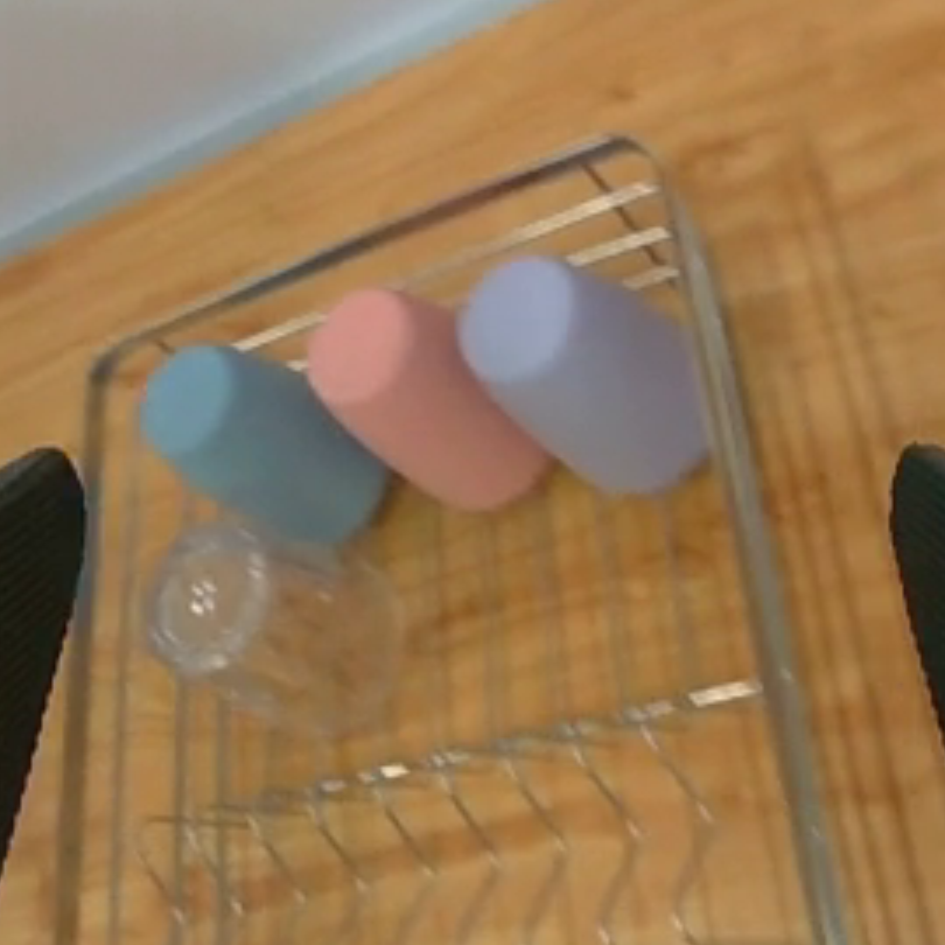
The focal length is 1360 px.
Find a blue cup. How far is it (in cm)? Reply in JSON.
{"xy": [243, 428], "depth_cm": 57.9}
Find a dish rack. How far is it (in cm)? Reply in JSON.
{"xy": [537, 901], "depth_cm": 55.2}
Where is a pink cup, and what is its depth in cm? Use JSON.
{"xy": [390, 376], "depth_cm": 53.4}
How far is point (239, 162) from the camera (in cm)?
83.7
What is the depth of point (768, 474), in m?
0.580
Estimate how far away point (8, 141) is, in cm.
87.5
